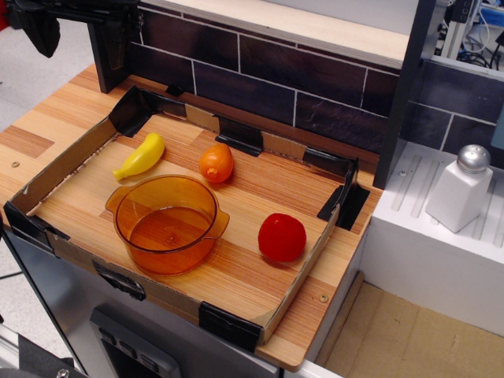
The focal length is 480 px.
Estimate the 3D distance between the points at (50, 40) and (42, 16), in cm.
2.3
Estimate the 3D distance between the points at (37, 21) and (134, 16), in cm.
7.5
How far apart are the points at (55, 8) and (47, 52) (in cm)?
4.5
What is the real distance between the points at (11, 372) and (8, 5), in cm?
25.8
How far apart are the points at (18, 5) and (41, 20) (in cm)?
2.1
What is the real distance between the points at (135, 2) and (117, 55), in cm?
4.9
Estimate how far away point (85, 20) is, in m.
0.352
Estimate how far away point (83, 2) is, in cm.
32.9
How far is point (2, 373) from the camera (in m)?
0.253
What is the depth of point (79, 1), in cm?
32.8
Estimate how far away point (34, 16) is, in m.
0.348
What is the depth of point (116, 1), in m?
0.331
